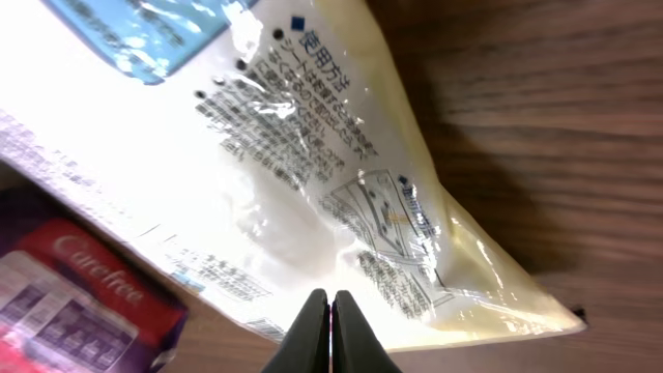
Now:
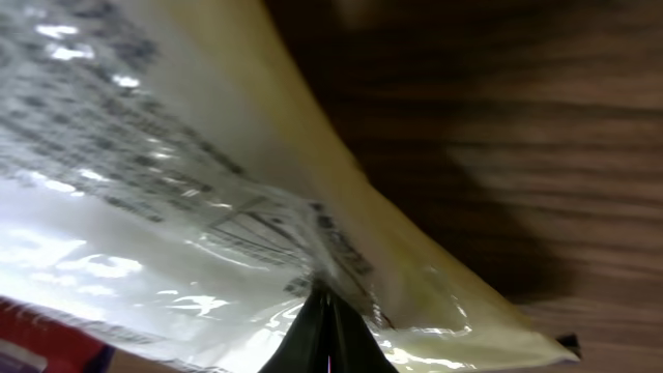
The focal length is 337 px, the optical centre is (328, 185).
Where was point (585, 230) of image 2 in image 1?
[588, 220]
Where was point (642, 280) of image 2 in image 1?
[630, 260]
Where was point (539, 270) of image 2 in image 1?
[554, 253]
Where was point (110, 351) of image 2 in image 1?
[180, 325]
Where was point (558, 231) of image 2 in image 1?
[568, 221]
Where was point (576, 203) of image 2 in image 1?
[581, 200]
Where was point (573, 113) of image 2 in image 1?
[578, 138]
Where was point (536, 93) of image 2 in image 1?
[554, 125]
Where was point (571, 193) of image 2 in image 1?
[577, 192]
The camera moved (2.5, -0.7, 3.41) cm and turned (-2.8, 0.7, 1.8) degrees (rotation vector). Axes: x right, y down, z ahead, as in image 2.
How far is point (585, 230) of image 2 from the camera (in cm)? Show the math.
Match in image 1: (588, 220)
Lens distortion: small
With the camera's turn undone = (588, 220) rotated by (2.8, -0.7, -1.8) degrees = (581, 195)
Parallax in y = 195 − 230 = -35 px
Pixels from centre = 195 − 185 = 10 px
Depth = (focal length × move down − pixels from centre × move ahead) / parallax = (337 × (-0.7) − 10 × 3.41) / (-35) = (-235.9 − 34.1) / (-35) = -270 / (-35) = 7.7 cm
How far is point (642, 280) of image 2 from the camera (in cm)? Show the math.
Match in image 1: (630, 260)
Lens distortion: small
With the camera's turn undone = (630, 260) rotated by (2.8, -0.7, -1.8) degrees = (622, 233)
Parallax in y = 233 − 280 = -47 px
Pixels from centre = 233 − 185 = 48 px
Depth = (focal length × move down − pixels from centre × move ahead) / parallax = (337 × (-0.7) − 48 × 3.41) / (-47) = (-235.9 − 163.68) / (-47) = -399.58 / (-47) = 8.5 cm
